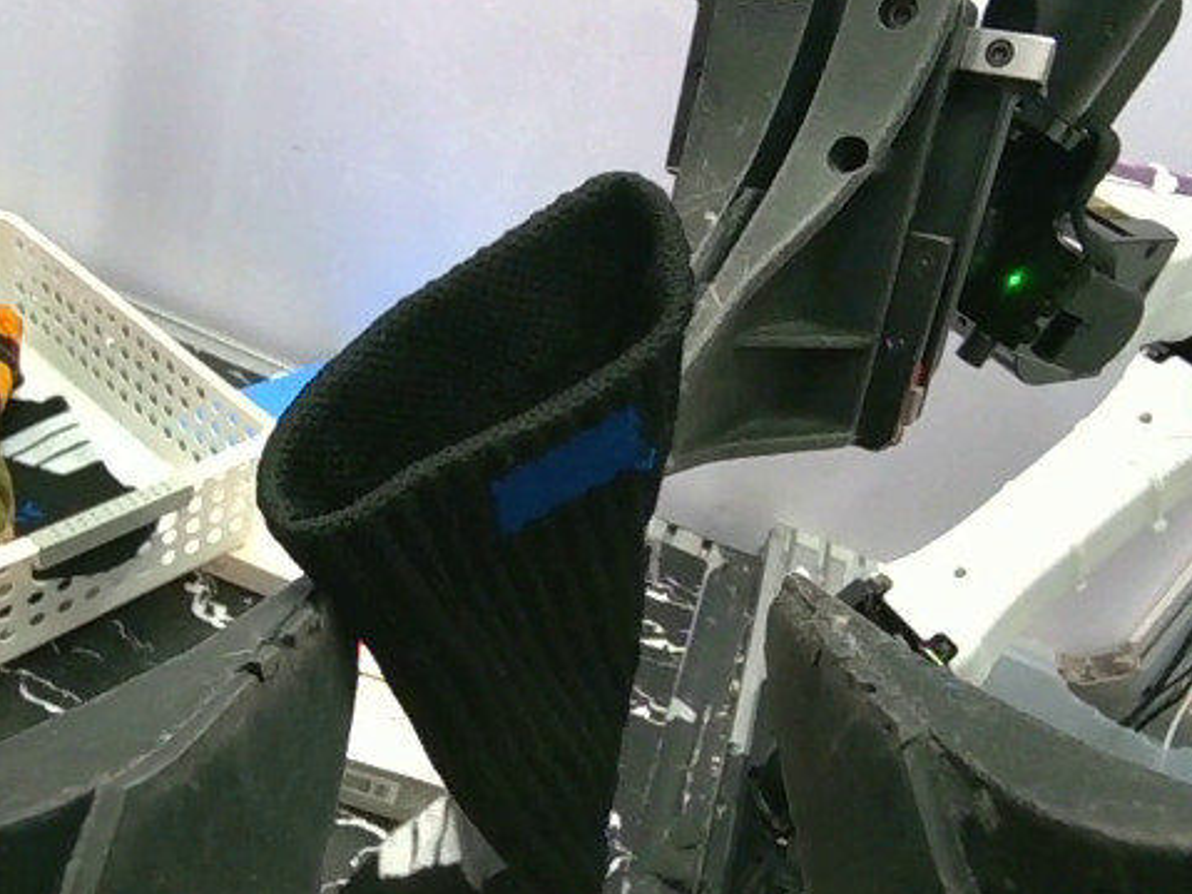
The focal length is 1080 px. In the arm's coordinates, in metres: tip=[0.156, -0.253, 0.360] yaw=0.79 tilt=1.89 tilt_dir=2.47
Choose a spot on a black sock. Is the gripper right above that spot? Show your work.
Black sock: at (546, 459)
Spot straight below the gripper: (558, 586)
Error right in the image ~ -0.009 m
Error up in the image ~ -0.011 m (measured in the arm's xy plane; from this camera angle, the point appears above the landing spot)
Image right, in the arm's axes = (cos(yaw), sin(yaw)) = (cos(0.79), sin(0.79)) = (0.704, 0.710)
Image up, in the arm's axes = (-sin(yaw), cos(yaw)) = (-0.710, 0.704)
Move = error right * image right + error up * image up = -0.009 * (0.704, 0.710) + (-0.011) * (-0.710, 0.704) = (0.001, -0.014) m
Goal = tip + move = (0.156, -0.253) + (0.001, -0.014) = (0.157, -0.267) m
Distance to move = sqrt(0.001**2 + (-0.014)**2) = 0.014 m
Lined up (within 0.02 m)? 0.014 < 0.02, so yes
